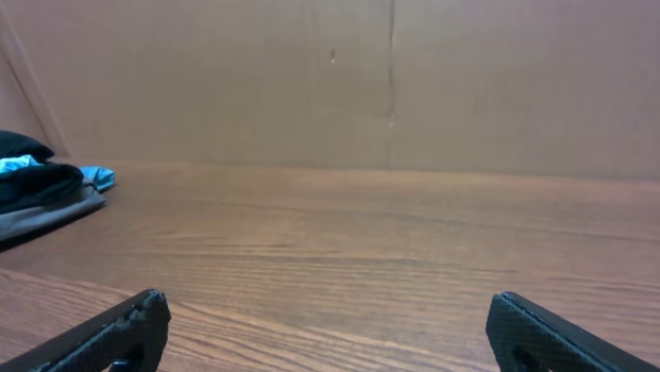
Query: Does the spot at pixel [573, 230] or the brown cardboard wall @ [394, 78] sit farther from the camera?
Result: The brown cardboard wall @ [394, 78].
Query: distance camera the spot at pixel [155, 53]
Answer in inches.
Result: 26.7 inches.
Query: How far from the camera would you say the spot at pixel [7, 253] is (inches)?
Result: 19.0 inches.
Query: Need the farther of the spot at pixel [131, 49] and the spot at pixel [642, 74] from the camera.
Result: The spot at pixel [131, 49].
